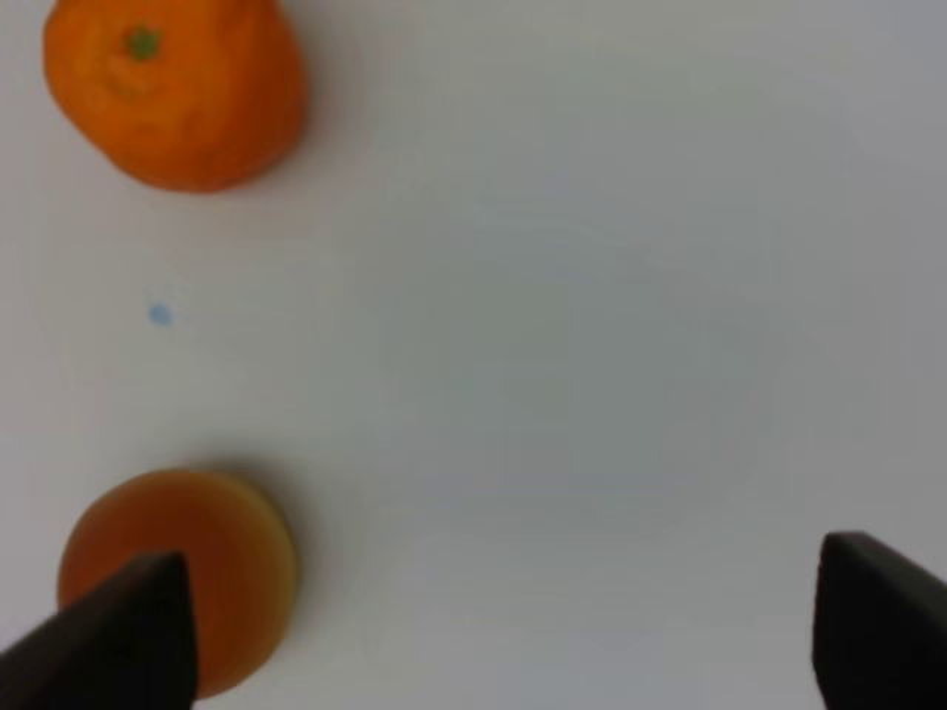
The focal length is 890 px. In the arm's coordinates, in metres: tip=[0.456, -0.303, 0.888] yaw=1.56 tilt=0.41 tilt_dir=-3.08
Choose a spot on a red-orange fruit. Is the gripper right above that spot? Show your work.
Red-orange fruit: pixel (227, 577)
Going straight down, the gripper lands at: (502, 467)
Gap right in the picture ≈ -0.072 m
Gap up in the picture ≈ -0.023 m
Picture right, in the arm's axes = (cos(yaw), sin(yaw)) = (cos(1.56), sin(1.56)) = (0.011, 1.000)
Picture up, in the arm's axes = (-sin(yaw), cos(yaw)) = (-1.000, 0.011)
Move = gap right × picture right + gap up × picture up = -0.072 × (0.011, 1.000) + (-0.023) × (-1.000, 0.011) = (0.022, -0.072) m
Target = tip + move = (0.456, -0.303) + (0.022, -0.072) = (0.478, -0.375) m
Length of the move = √(0.022² + (-0.072)²) = 0.075 m
Lined up (within 0.02 m)? 0.075 ≥ 0.02, so no
